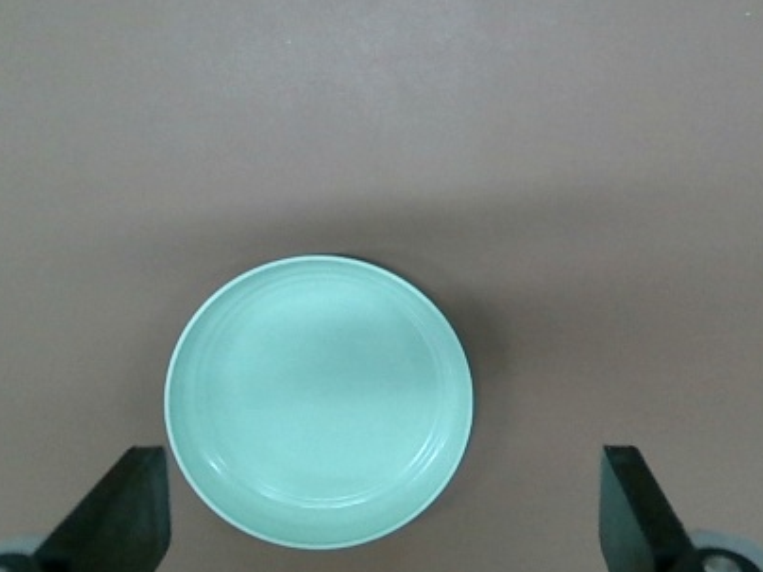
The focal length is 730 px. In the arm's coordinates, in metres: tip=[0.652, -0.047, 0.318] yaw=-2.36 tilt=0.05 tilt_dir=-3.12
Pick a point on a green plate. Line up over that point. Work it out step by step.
Green plate: at (320, 403)
Spot straight below the gripper: (398, 218)
Offset right in the image ~ -0.055 m
Offset up in the image ~ -0.124 m
Image right, in the arm's axes = (cos(yaw), sin(yaw)) = (cos(-2.36), sin(-2.36)) = (-0.710, -0.704)
Image up, in the arm's axes = (-sin(yaw), cos(yaw)) = (0.704, -0.710)
Move = offset right * image right + offset up * image up = -0.055 * (-0.710, -0.704) + (-0.124) * (0.704, -0.710) = (-0.048, 0.127) m
Target = tip + move = (0.652, -0.047) + (-0.048, 0.127) = (0.604, 0.080) m
Length of the move = sqrt((-0.048)**2 + 0.127**2) = 0.136 m
Lined up before moving (within 0.02 m)? 0.136 >= 0.02, so no
